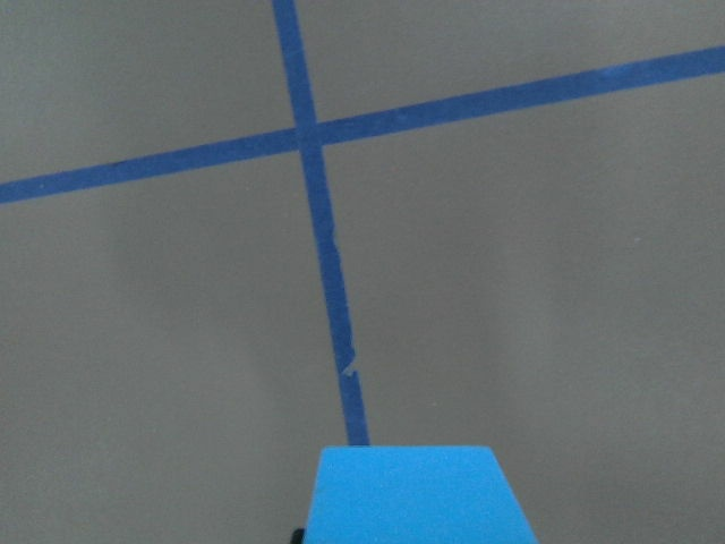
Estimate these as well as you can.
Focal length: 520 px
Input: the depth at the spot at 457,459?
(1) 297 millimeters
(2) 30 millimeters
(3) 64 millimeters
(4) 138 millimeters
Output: (4)
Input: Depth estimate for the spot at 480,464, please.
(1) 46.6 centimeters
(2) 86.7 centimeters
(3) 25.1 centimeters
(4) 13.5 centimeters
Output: (4)
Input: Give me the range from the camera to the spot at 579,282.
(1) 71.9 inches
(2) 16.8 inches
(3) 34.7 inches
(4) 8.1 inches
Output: (4)
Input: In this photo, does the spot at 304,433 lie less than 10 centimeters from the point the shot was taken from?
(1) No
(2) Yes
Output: (1)
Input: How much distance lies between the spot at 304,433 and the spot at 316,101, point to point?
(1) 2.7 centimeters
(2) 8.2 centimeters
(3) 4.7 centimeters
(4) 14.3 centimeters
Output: (4)
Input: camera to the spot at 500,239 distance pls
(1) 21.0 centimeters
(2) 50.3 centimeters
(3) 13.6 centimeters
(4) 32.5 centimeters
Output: (1)
